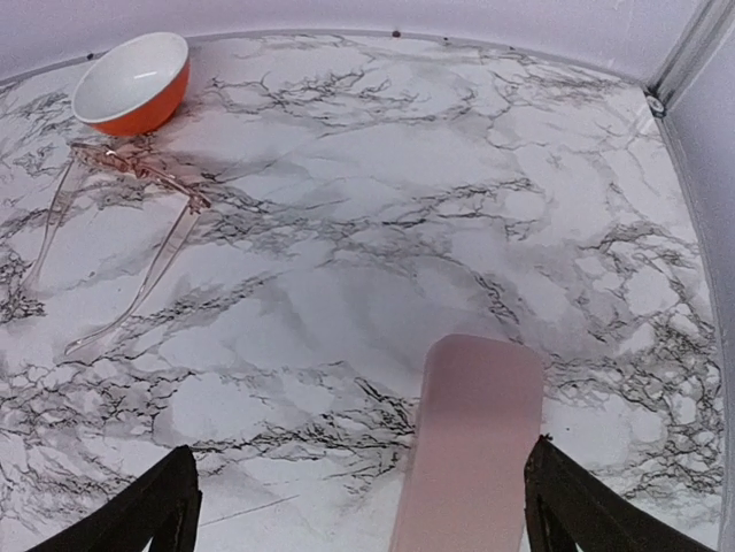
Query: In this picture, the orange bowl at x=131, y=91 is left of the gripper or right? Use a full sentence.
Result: Measured against the claw, the orange bowl at x=131, y=91 lies left.
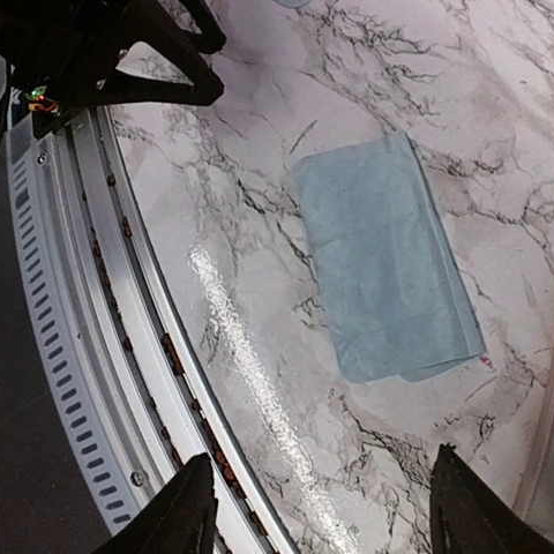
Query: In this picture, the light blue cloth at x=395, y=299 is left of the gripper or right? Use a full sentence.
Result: Measured against the claw, the light blue cloth at x=395, y=299 lies right.
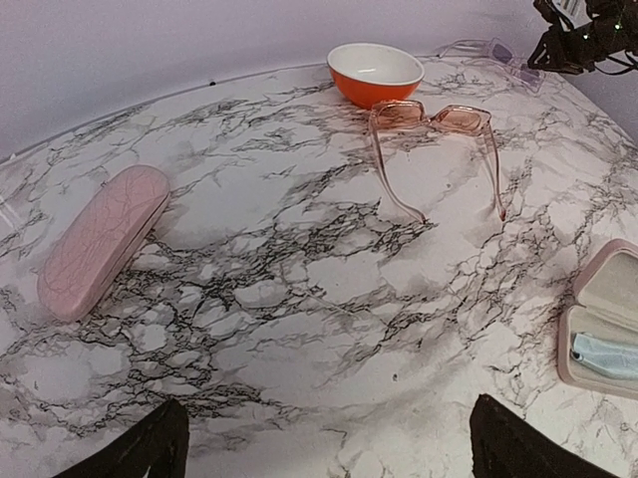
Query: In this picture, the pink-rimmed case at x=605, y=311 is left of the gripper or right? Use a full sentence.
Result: Measured against the claw, the pink-rimmed case at x=605, y=311 lies right.
